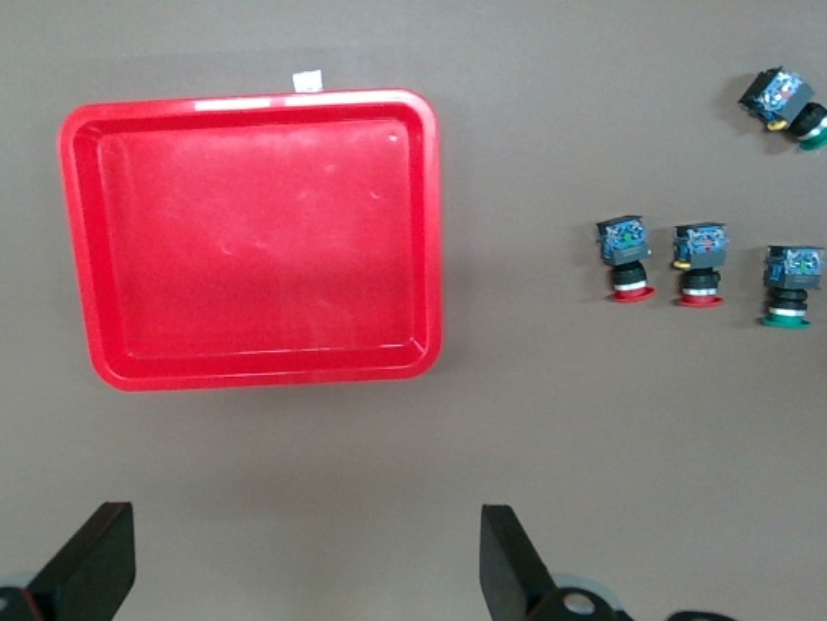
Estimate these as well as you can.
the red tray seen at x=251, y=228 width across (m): 0.33
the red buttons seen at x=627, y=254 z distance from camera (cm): 54
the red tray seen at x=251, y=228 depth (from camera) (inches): 22
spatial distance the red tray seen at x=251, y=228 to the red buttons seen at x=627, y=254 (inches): 14
